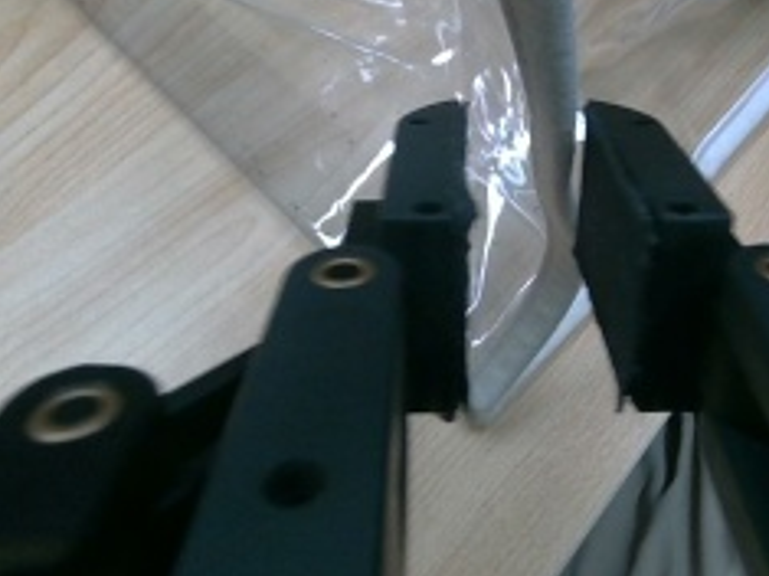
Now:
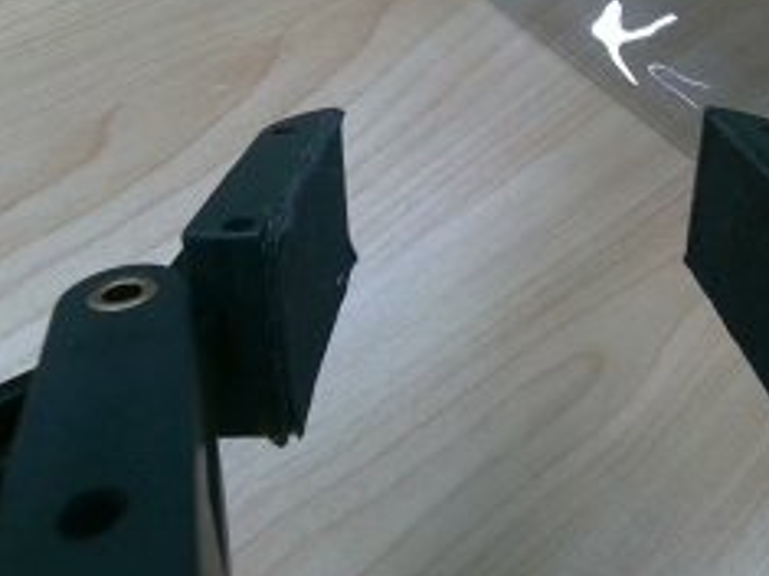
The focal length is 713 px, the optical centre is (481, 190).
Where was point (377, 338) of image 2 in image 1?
[91, 229]
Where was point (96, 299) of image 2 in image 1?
on the gripper
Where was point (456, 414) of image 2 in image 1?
[144, 271]
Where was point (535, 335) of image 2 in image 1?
[208, 212]
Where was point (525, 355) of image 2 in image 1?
[199, 226]
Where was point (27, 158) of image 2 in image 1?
out of view
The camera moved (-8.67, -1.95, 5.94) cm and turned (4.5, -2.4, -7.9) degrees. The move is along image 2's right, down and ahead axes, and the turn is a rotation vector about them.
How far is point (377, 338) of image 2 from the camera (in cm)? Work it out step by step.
In image 1: (91, 229)
Lens distortion: small
With the camera's turn undone = (91, 229) rotated by (-4.5, 2.4, 7.9) degrees = (122, 233)
Disparity in x = 122 - 377 = -255 px
Pixels from centre = 122 - 481 = -359 px
Depth = (focal length * move right - pixels from centre * move ahead) / disparity = (713 * (-8.67) - (-359) * 5.94) / (-255) = (-6181.71 - (-2132.46)) / (-255) = -4049.25 / (-255) = 15.9 cm
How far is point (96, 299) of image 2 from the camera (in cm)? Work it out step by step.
In image 1: it moves with the camera, so can't triangulate
Depth by eye: about 7.3 cm
